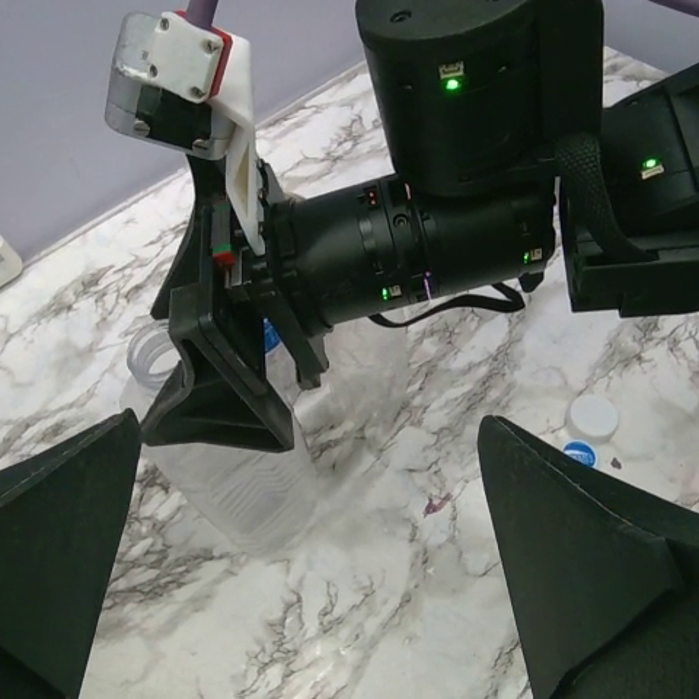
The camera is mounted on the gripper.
The lateral correction needed for the bottle at (257, 495) is to the left.
Only counting the approach direction, the white cap is forward of the fingertip plane by 17.6 centimetres.
Relative to the gripper, the white cap is on the right.
The axial distance from the jaws to the bottle at (257, 495) is 8.1 centimetres.
